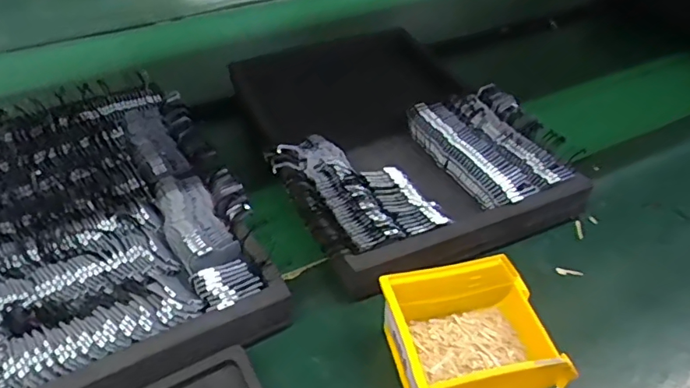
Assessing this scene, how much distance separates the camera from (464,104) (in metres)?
0.631

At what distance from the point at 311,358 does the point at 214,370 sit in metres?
0.084

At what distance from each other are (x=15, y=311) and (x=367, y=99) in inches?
19.43

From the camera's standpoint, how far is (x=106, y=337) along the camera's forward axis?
433 mm

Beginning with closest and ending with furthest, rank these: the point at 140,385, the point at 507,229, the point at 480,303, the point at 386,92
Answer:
the point at 140,385, the point at 480,303, the point at 507,229, the point at 386,92

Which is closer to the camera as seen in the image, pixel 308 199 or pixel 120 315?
pixel 120 315

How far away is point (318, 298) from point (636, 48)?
0.638 meters

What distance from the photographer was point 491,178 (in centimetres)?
54.5

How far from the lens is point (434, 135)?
60.9 centimetres

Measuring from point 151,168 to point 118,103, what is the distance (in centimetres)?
14.0

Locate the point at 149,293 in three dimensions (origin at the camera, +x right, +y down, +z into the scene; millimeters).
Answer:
(-176, 89, 477)

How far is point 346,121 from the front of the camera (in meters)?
0.765

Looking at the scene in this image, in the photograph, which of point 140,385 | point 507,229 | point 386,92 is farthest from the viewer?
point 386,92

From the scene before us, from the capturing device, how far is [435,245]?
1.683 ft

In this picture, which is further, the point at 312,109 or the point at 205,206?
the point at 312,109

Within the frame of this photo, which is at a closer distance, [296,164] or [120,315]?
[120,315]

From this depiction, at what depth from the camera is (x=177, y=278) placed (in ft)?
1.686

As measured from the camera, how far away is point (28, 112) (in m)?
0.664

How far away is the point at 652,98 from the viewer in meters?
0.844

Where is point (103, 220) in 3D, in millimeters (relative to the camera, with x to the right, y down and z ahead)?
(-247, 27, 541)

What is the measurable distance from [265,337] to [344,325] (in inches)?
2.90

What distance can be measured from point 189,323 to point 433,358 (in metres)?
0.212

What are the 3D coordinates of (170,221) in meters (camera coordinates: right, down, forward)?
(-0.179, 0.028, 0.542)
